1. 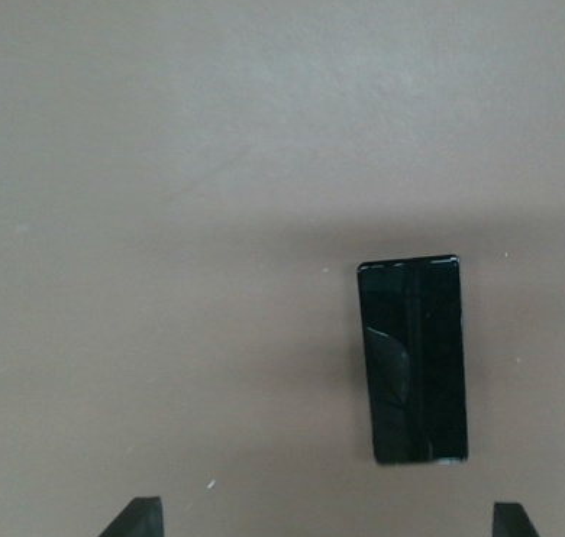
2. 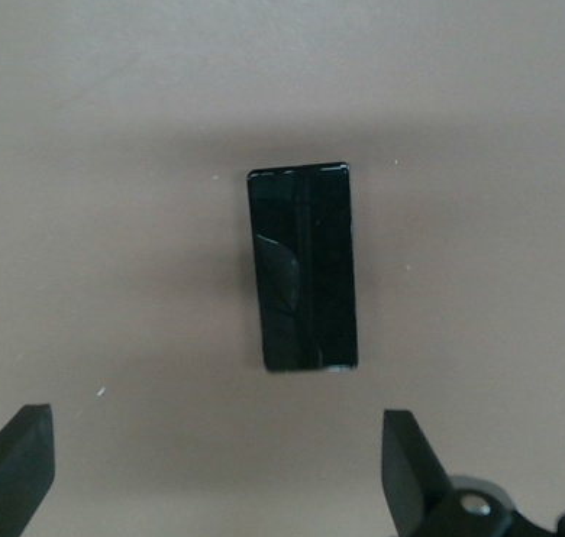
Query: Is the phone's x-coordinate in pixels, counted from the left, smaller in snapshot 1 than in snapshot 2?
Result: no
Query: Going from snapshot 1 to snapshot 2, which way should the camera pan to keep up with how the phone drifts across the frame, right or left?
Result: left
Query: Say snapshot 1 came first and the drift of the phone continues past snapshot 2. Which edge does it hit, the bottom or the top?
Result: the top
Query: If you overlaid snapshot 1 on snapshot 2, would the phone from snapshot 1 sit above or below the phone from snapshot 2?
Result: below
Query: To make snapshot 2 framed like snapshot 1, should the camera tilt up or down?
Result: up
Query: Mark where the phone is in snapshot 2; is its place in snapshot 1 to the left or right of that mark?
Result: right
